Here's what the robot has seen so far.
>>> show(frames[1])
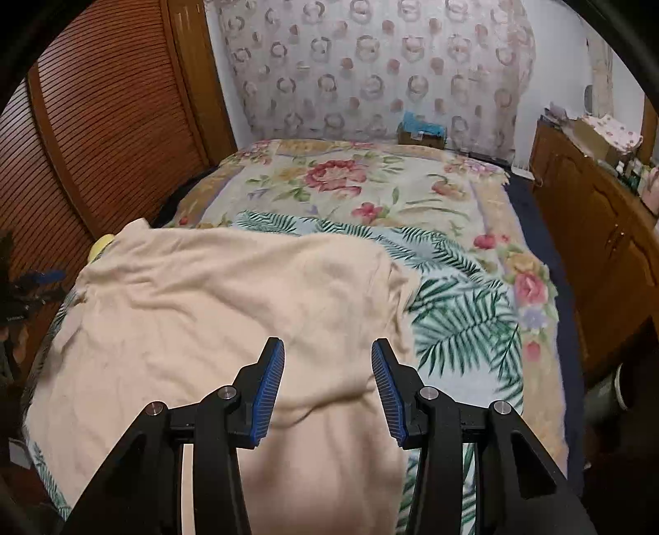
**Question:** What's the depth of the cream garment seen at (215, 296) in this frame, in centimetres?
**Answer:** around 29.4 centimeters

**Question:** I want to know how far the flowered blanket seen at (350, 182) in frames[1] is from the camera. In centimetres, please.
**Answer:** around 93.2 centimeters

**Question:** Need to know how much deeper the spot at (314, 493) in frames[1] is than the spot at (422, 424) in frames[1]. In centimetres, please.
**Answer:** around 8.6 centimeters

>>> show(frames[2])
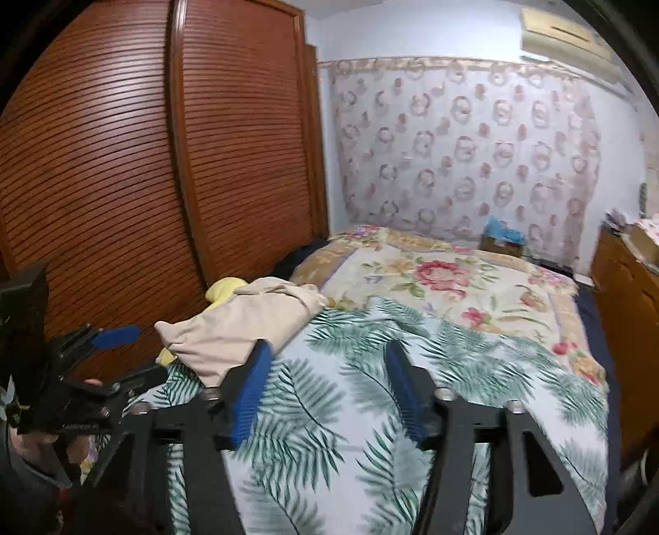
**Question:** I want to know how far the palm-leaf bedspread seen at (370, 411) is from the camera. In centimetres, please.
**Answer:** around 25.3 centimeters

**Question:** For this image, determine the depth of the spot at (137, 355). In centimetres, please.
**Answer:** around 68.7 centimeters

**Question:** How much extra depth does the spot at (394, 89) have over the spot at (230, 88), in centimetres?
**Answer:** around 76.5 centimeters

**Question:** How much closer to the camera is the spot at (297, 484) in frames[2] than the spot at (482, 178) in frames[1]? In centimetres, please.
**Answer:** 72.6 centimeters

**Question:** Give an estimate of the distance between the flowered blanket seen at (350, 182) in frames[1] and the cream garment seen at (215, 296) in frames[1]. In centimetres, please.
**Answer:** around 79.3 centimeters

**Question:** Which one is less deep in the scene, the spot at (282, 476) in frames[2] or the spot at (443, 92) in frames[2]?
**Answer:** the spot at (282, 476) in frames[2]

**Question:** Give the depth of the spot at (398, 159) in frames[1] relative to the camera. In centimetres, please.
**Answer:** around 102.9 centimeters

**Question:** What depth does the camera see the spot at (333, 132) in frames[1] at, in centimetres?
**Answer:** around 170.2 centimeters

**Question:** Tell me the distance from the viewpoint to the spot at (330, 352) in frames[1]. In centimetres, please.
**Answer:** around 23.4 centimeters

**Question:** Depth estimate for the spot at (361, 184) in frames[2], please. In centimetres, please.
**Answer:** around 201.7 centimeters

